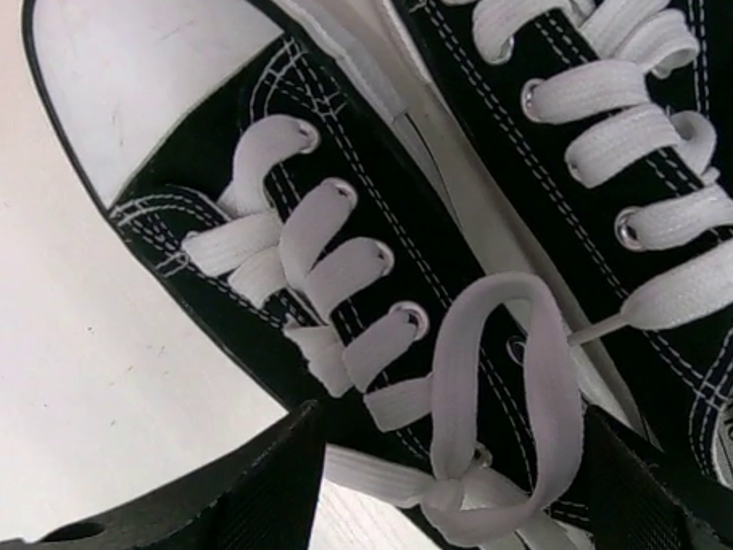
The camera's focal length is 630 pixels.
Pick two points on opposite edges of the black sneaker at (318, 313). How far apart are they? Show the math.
True span ≈ 7.2 cm
Opposite edges: (249, 374), (444, 205)
Apparent span = √((444 − 249)² + (374 − 205)²) = 258 px
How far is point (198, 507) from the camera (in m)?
0.085
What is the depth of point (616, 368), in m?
0.147
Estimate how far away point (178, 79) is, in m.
0.149
